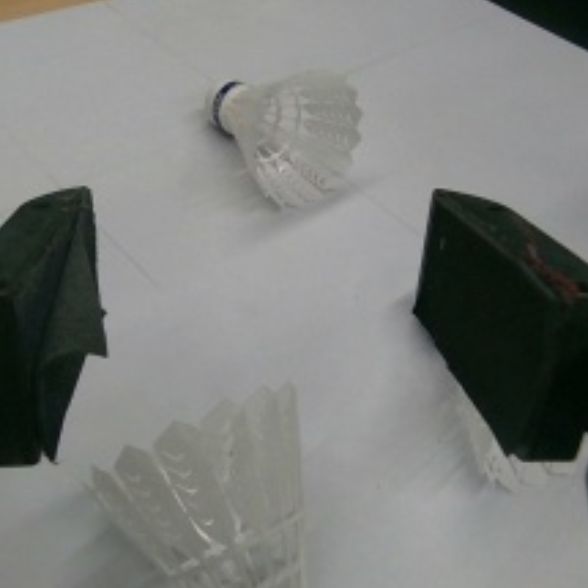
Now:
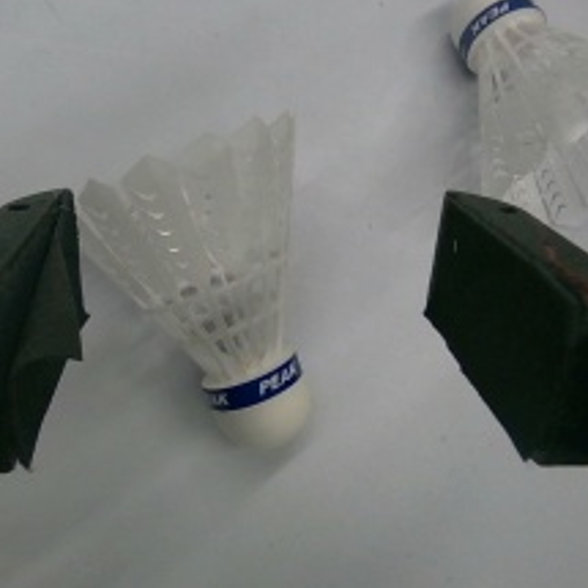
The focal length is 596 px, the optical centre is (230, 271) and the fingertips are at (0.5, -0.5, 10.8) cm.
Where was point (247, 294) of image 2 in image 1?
[269, 555]
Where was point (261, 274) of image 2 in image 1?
[280, 535]
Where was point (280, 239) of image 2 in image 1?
[294, 497]
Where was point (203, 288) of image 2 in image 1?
[229, 550]
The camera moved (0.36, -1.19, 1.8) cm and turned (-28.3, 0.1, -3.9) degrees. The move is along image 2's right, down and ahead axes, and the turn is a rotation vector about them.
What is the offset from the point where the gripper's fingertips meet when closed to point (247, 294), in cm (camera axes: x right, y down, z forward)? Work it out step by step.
Match in image 1: (269, 555)
Lens distortion: small
Corrected for the turn = (269, 555) rotated by (28.3, -0.1, 3.9) degrees = (256, 244)
Disparity in y = 244 − 294 = -50 px
Pixels from centre = 244 − 271 = -27 px
Depth = (focal length × move down − pixels from centre × move ahead) ÷ disparity = (596 × (-1.19) − (-27) × 1.8) ÷ (-50) = (-709.24 − (-48.6)) ÷ (-50) = -660.64 ÷ (-50) = 13.2 cm
Right of the camera = (x − centre x) × depth ÷ focal length = (247 − 230) × 13.2 ÷ 596 = 0.4 cm
Down from the camera = (y − centre y) × depth ÷ focal length = (294 − 271) × 13.2 ÷ 596 = 0.5 cm
From the fingertips = (right, down, depth) − fingertips = (0.4, 0.5, 13.2) − (0.5, -0.5, 10.8) = (-0.1, 1.0, 2.4) cm
If I closed now, would that point be between the fingertips? no
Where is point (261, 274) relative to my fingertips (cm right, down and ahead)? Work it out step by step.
Match in image 1: (280, 535)
Lens distortion: small
Corrected for the turn = (280, 535) rotated by (28.3, -0.1, 3.9) degrees = (268, 228)
Disparity in y = 228 − 274 = -46 px
Pixels from centre = 228 − 271 = -43 px
Depth = (focal length × move down − pixels from centre × move ahead) ÷ disparity = (596 × (-1.19) − (-43) × 1.8) ÷ (-46) = (-709.24 − (-77.4)) ÷ (-46) = -631.84 ÷ (-46) = 13.7 cm
Right of the camera = (x − centre x) × depth ÷ focal length = (261 − 230) × 13.7 ÷ 596 = 0.7 cm
Down from the camera = (y − centre y) × depth ÷ focal length = (274 − 271) × 13.7 ÷ 596 = 0.1 cm
From the fingertips = (right, down, depth) − fingertips = (0.7, 0.1, 13.7) − (0.5, -0.5, 10.8) = (0.2, 0.6, 2.9) cm
If I closed now, would that point be between the fingertips? no
